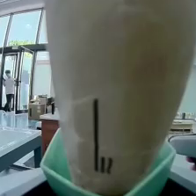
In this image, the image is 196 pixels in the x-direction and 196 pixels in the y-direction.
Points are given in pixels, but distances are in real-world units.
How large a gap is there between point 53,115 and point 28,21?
5.217 m

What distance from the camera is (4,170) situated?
0.897 meters

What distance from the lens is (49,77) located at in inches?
193.17

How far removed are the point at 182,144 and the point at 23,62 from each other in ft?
19.306

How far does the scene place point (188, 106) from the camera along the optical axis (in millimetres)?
4300

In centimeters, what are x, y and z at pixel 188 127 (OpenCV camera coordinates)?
(290.0, 96.2, 366.0)

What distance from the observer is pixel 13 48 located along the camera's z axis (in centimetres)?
485.8

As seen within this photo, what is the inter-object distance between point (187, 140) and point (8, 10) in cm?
727.5

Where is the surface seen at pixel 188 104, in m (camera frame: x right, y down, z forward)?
(3.357, 0.219, 4.298)

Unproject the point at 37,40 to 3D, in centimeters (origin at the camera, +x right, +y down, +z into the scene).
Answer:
(-244.4, -231.9, 489.8)

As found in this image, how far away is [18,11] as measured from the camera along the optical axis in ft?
16.056

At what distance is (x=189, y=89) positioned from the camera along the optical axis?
4.279m

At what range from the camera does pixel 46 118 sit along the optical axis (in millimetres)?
1668

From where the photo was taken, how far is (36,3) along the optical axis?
4528 mm

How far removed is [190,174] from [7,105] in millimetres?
5756

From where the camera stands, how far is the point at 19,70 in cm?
484.5
